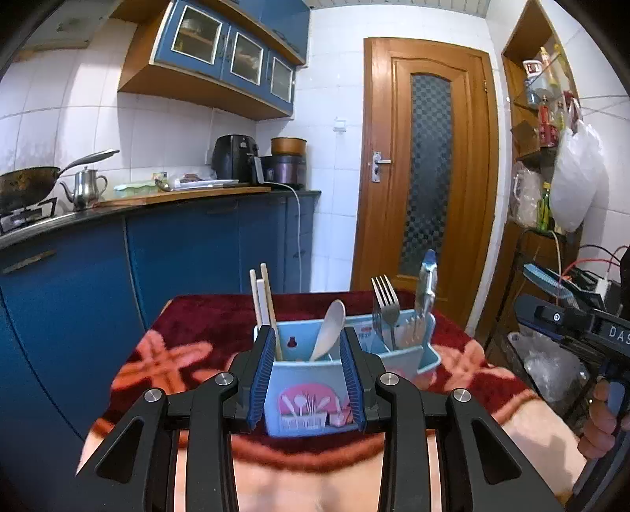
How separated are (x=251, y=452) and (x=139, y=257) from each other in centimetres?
56.6

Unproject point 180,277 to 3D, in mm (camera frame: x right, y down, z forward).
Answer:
(-402, 24, 681)

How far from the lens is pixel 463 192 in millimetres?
1169

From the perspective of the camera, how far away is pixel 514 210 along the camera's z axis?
2.999ft

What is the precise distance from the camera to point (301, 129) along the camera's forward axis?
145.2 cm

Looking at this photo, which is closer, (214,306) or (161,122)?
(214,306)

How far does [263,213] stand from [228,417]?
103.5 centimetres

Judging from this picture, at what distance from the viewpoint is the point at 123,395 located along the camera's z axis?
20.4cm

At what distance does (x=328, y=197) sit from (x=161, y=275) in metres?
1.178

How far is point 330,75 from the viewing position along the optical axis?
1.242 meters

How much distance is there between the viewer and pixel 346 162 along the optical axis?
1.416 m

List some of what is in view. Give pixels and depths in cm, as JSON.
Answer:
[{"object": "blue utensil caddy", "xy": [410, 357], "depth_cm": 19.5}]

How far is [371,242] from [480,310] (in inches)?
33.16

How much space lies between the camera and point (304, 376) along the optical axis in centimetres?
17.8

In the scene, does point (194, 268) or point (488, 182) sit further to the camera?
point (488, 182)

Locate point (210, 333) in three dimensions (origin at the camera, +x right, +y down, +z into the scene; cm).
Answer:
(-16.0, 10.3, 36.1)

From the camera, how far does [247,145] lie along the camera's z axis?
108.2 cm

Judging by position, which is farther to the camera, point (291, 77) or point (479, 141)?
point (291, 77)
